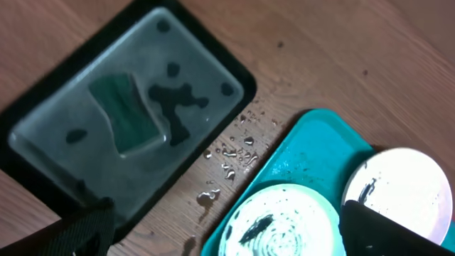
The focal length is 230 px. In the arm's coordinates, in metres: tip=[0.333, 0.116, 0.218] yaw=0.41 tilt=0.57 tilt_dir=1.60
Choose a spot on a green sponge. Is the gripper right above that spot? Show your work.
Green sponge: at (126, 113)
Spot straight below the gripper: (189, 164)
Gap right in the picture ≈ -0.081 m
Gap up in the picture ≈ 0.066 m
Picture right, in the arm's axes = (cos(yaw), sin(yaw)) = (cos(0.41), sin(0.41)) = (0.917, 0.399)
Picture up, in the arm's axes = (-sin(yaw), cos(yaw)) = (-0.399, 0.917)
Move = gap right × picture right + gap up × picture up = -0.081 × (0.917, 0.399) + 0.066 × (-0.399, 0.917) = (-0.101, 0.028) m
New position = tip + move = (0.333, 0.116) + (-0.101, 0.028) = (0.232, 0.144) m
Distance to move = √((-0.101)² + 0.028²) = 0.105 m
Lined up (within 0.02 m)? 0.105 ≥ 0.02, so no
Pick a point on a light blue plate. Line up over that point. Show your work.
Light blue plate: at (281, 220)
Spot straight below the gripper: (189, 164)
Gap right in the picture ≈ 0.133 m
Gap up in the picture ≈ -0.082 m
Picture right, in the arm's axes = (cos(yaw), sin(yaw)) = (cos(0.41), sin(0.41)) = (0.917, 0.399)
Picture up, in the arm's axes = (-sin(yaw), cos(yaw)) = (-0.399, 0.917)
Move = gap right × picture right + gap up × picture up = 0.133 × (0.917, 0.399) + (-0.082) × (-0.399, 0.917) = (0.155, -0.022) m
New position = tip + move = (0.333, 0.116) + (0.155, -0.022) = (0.488, 0.094) m
Distance to move = √(0.155² + (-0.022)²) = 0.157 m
Lined up before moving (within 0.02 m)? 0.157 ≥ 0.02, so no
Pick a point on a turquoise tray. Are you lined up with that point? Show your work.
Turquoise tray: at (313, 142)
Spot straight below the gripper: (189, 164)
Gap right in the picture ≈ 0.187 m
Gap up in the picture ≈ 0.032 m
Picture right, in the arm's axes = (cos(yaw), sin(yaw)) = (cos(0.41), sin(0.41)) = (0.917, 0.399)
Picture up, in the arm's axes = (-sin(yaw), cos(yaw)) = (-0.399, 0.917)
Move = gap right × picture right + gap up × picture up = 0.187 × (0.917, 0.399) + 0.032 × (-0.399, 0.917) = (0.159, 0.104) m
New position = tip + move = (0.333, 0.116) + (0.159, 0.104) = (0.492, 0.220) m
Distance to move = √(0.159² + 0.104²) = 0.190 m
Lined up (within 0.02 m)? 0.190 ≥ 0.02, so no
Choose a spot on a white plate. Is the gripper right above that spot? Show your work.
White plate: at (402, 185)
Spot straight below the gripper: (189, 164)
Gap right in the picture ≈ 0.337 m
Gap up in the picture ≈ -0.035 m
Picture right, in the arm's axes = (cos(yaw), sin(yaw)) = (cos(0.41), sin(0.41)) = (0.917, 0.399)
Picture up, in the arm's axes = (-sin(yaw), cos(yaw)) = (-0.399, 0.917)
Move = gap right × picture right + gap up × picture up = 0.337 × (0.917, 0.399) + (-0.035) × (-0.399, 0.917) = (0.323, 0.102) m
New position = tip + move = (0.333, 0.116) + (0.323, 0.102) = (0.656, 0.218) m
Distance to move = √(0.323² + 0.102²) = 0.339 m
Lined up (within 0.02 m)? 0.339 ≥ 0.02, so no
